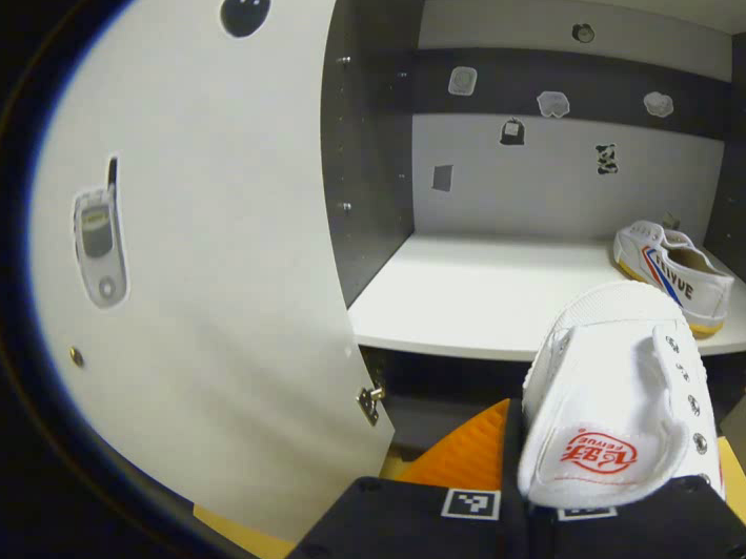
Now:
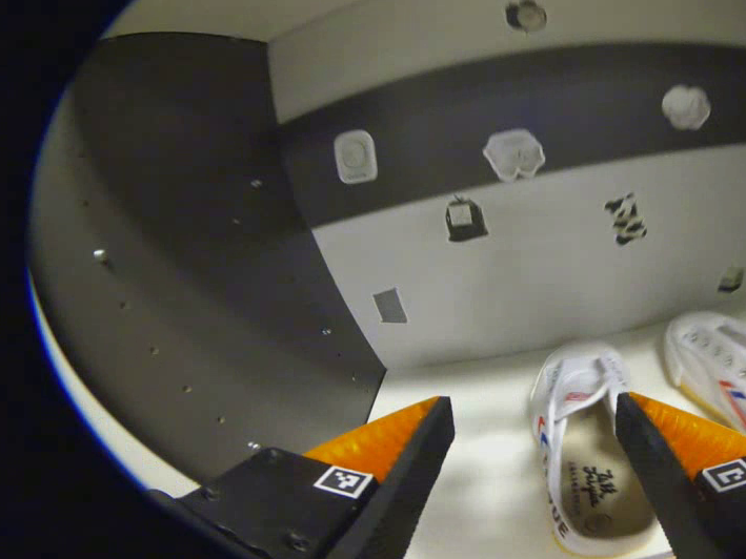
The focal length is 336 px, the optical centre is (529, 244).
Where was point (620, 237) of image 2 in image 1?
[600, 169]
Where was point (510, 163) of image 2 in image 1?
[550, 108]
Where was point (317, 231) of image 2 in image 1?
[416, 116]
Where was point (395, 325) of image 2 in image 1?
[439, 192]
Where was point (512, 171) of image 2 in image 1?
[549, 112]
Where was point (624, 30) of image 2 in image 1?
[637, 53]
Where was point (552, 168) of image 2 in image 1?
[572, 117]
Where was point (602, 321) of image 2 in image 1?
[577, 225]
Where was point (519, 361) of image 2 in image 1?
[515, 240]
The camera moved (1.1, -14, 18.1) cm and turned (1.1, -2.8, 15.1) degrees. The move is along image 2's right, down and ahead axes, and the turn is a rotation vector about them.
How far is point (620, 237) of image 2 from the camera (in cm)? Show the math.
Match in image 1: (600, 169)
Lens distortion: too large to triangulate
Depth by eye ~ 30.8 cm
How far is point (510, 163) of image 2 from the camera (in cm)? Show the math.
Match in image 1: (550, 108)
Lens distortion: too large to triangulate
Depth by eye ~ 27.3 cm
